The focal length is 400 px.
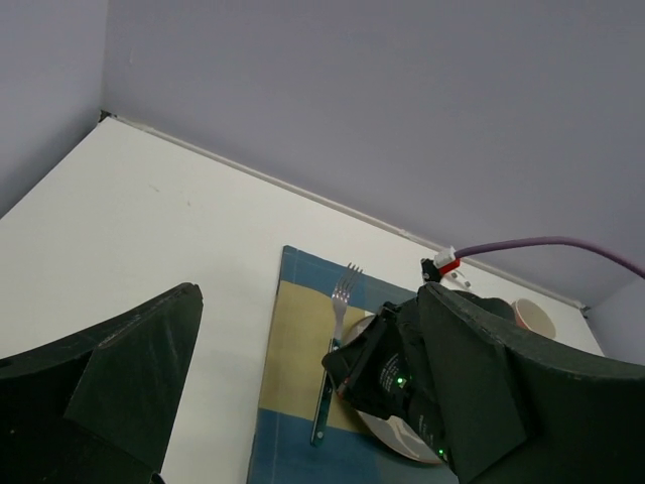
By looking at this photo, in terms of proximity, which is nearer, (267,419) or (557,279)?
(267,419)

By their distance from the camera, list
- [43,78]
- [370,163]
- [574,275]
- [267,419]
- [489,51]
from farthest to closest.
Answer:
1. [574,275]
2. [370,163]
3. [489,51]
4. [43,78]
5. [267,419]

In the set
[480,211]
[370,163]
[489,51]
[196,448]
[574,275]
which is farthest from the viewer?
[574,275]

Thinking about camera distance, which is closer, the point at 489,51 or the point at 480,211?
the point at 489,51

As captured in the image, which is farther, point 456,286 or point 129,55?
point 129,55

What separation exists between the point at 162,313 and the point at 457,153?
69.2cm

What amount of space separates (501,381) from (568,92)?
716mm

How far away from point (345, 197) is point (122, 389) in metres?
0.716

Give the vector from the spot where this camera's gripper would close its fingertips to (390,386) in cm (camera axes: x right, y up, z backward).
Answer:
(5.9, -9.7, -17.0)

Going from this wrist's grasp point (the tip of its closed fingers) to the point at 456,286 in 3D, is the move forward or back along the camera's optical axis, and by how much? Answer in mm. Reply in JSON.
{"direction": "forward", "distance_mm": 194}

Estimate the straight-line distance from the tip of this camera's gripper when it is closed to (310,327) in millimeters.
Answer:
404

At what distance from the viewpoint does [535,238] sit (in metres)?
0.807

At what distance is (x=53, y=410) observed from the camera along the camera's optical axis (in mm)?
70

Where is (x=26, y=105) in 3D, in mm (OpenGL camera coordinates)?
(-366, 174, -477)

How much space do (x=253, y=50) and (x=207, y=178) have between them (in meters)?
0.217

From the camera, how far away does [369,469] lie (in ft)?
1.441

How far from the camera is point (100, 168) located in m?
0.573

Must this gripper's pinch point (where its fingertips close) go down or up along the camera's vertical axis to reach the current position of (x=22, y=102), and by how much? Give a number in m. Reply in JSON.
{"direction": "up", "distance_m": 0.190}

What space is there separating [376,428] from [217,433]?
187 millimetres

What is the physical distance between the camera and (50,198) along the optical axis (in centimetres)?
50.1

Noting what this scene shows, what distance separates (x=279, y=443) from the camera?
0.415 metres

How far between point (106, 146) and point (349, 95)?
396 mm

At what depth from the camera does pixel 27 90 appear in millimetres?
469

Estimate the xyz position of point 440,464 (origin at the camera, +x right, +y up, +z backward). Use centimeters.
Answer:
(14.3, -26.8, -48.3)

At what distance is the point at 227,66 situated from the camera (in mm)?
631

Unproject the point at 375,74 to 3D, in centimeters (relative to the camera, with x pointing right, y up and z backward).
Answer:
(8.0, 27.8, -62.9)

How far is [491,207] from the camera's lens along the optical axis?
0.792 m
